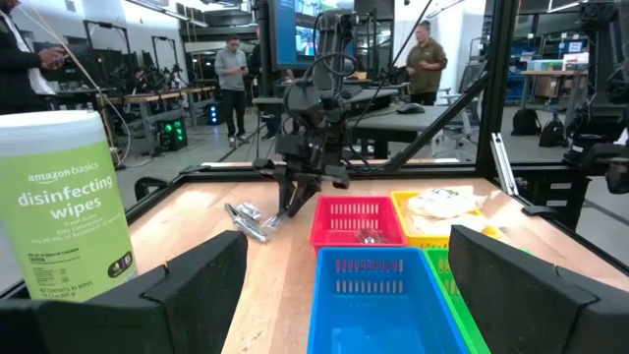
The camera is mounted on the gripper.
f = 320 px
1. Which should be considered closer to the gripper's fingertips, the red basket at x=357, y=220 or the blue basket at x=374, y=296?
blue basket
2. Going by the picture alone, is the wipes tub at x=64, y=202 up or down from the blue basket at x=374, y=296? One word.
up
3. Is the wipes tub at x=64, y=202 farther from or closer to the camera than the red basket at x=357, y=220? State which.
closer
